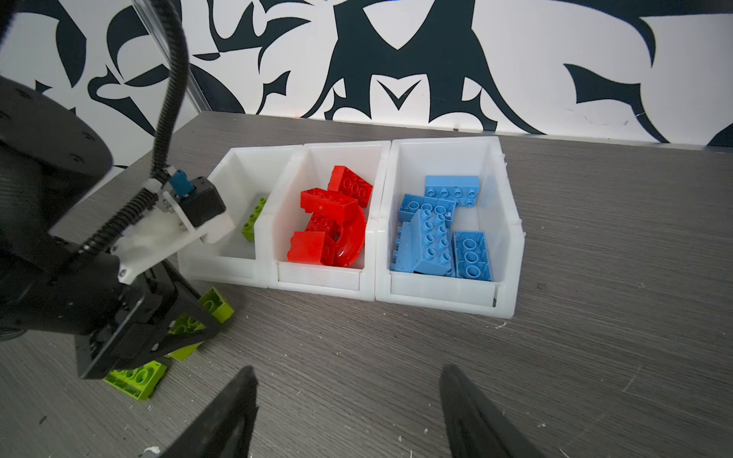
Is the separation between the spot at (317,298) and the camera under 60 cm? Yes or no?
Yes.
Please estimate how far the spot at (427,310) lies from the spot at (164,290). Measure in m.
0.238 m.
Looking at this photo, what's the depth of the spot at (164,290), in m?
0.209 m.
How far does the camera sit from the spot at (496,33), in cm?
37.8 cm.
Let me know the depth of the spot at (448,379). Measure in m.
0.087 m.
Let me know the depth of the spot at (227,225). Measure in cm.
23.5 cm.
